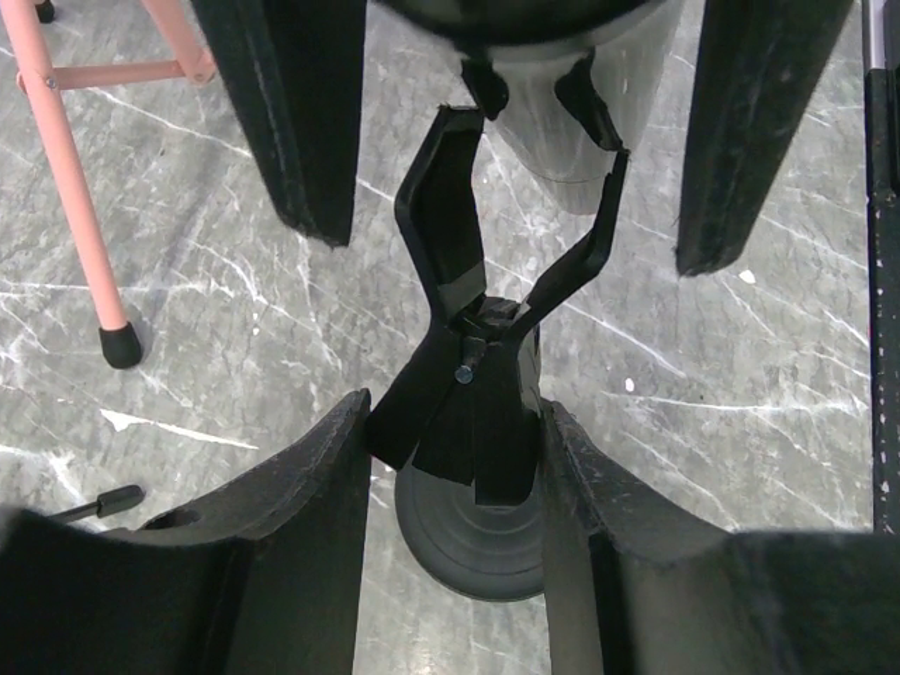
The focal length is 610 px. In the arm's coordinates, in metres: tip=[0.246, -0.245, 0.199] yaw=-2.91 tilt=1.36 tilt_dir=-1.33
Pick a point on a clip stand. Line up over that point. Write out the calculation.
Clip stand: pixel (456, 415)
Spot straight below the gripper: (461, 412)
Offset right in the picture ≈ 0.001 m
Offset up in the picture ≈ -0.005 m
Picture right, in the arm's axes = (cos(yaw), sin(yaw)) = (cos(-2.91), sin(-2.91)) = (-0.973, -0.230)
Picture up, in the arm's axes = (-sin(yaw), cos(yaw)) = (0.230, -0.973)
Move = offset right × picture right + offset up × picture up = 0.001 × (-0.973, -0.230) + (-0.005) × (0.230, -0.973) = (-0.002, 0.005) m
New position = tip + move = (0.246, -0.245) + (-0.002, 0.005) = (0.244, -0.240) m
Distance to move = √((-0.002)² + 0.005²) = 0.005 m
Lined up before the move (within 0.02 m)? 0.005 < 0.02, so yes
